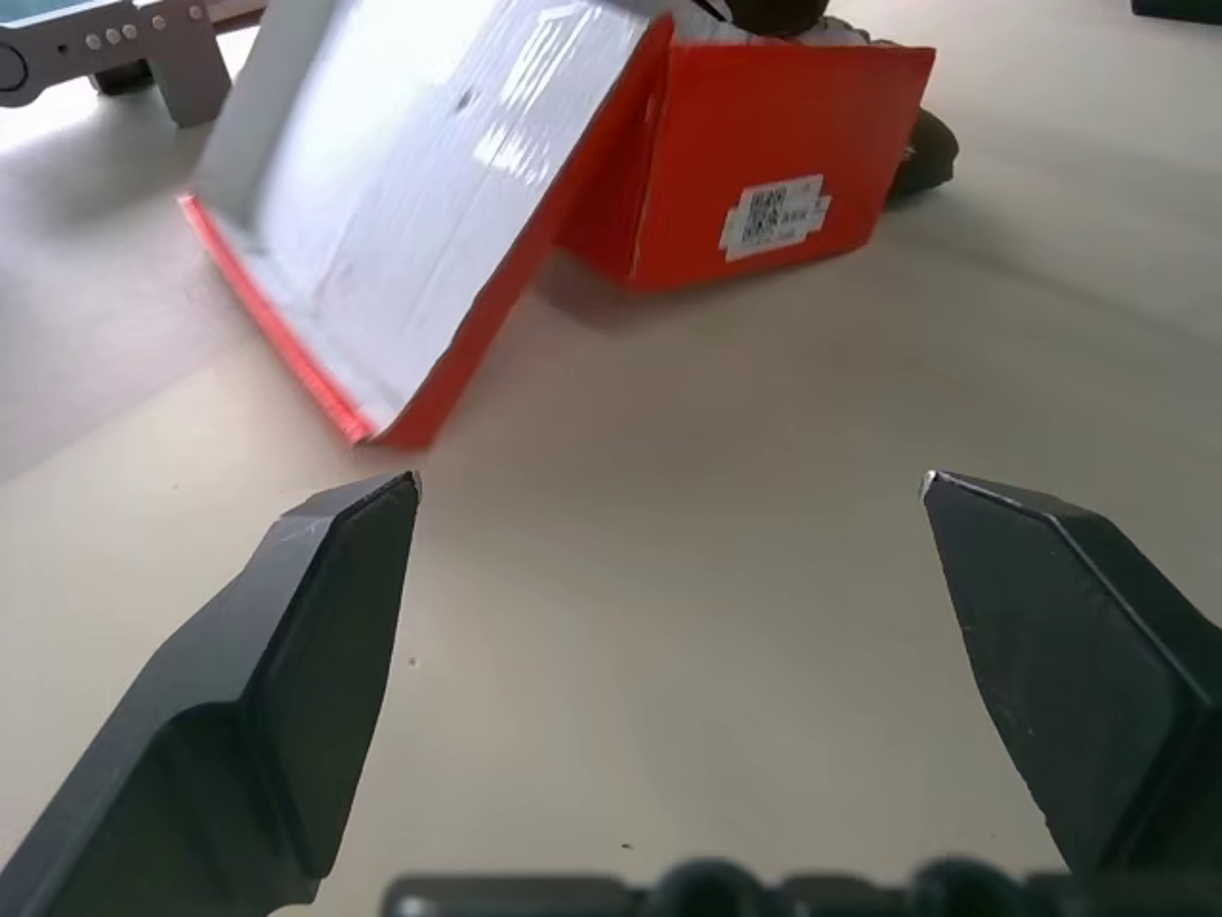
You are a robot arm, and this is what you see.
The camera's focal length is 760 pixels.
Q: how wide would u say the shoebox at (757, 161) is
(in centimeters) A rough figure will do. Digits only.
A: 8
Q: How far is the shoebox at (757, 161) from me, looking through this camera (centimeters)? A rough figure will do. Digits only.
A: 24
